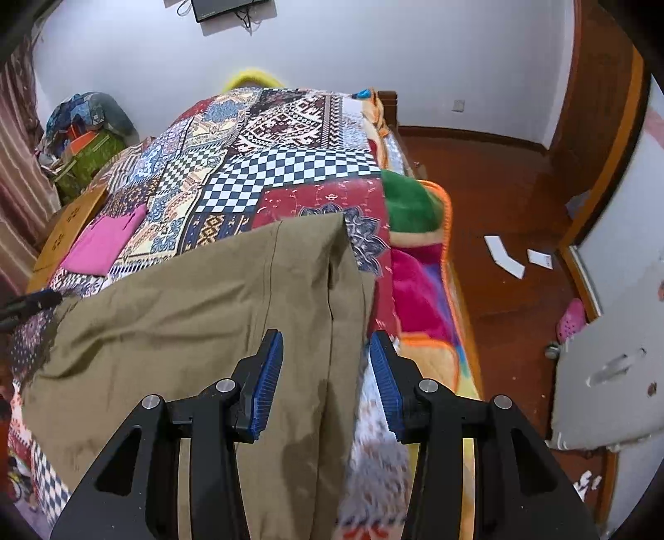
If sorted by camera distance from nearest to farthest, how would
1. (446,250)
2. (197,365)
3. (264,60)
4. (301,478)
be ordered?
(301,478) → (197,365) → (446,250) → (264,60)

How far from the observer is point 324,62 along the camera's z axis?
3.473ft

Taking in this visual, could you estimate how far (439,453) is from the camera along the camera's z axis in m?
0.048

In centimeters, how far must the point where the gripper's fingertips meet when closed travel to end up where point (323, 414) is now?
8.1

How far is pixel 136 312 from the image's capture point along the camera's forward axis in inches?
8.56

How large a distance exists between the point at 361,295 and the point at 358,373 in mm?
68

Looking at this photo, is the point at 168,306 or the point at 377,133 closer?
the point at 168,306

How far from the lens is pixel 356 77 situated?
114.4cm

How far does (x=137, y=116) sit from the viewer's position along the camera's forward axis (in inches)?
44.47

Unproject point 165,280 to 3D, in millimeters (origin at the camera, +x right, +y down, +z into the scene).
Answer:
(-172, 5, 240)

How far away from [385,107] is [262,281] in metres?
0.820

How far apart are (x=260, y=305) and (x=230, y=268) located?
0.050m

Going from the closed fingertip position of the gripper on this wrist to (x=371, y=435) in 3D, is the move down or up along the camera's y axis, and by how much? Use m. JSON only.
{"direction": "down", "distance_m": 0.086}

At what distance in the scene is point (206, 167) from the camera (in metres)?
0.381

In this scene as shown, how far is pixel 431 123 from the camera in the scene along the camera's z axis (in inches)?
54.19

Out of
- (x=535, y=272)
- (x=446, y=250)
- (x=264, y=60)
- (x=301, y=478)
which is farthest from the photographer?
(x=264, y=60)

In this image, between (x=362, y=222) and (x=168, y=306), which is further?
(x=362, y=222)

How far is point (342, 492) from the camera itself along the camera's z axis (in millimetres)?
138

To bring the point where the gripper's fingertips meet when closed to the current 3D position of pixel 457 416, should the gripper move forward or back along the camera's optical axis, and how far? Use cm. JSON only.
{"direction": "back", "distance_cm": 7.0}

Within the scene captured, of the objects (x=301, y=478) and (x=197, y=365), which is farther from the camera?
(x=197, y=365)

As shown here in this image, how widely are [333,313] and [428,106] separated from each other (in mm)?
1669

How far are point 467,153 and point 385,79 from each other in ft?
2.266

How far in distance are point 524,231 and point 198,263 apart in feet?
4.264

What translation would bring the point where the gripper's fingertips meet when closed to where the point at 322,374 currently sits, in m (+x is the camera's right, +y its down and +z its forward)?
(-0.002, 0.041, 0.062)

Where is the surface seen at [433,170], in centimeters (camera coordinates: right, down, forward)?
(59.5, -57.4, 123.1)

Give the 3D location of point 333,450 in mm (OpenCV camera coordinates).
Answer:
(6, 128, 157)

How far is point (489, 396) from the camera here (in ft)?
2.036
